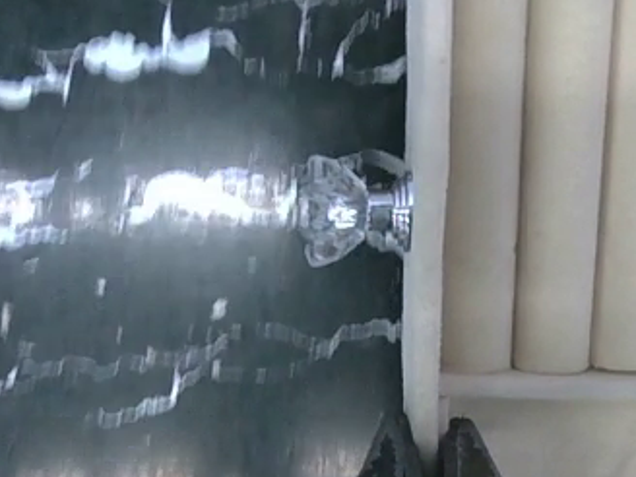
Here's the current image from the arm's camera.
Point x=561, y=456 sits 0.149m from the camera.
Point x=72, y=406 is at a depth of 0.216m.
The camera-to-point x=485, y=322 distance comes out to 0.153m.
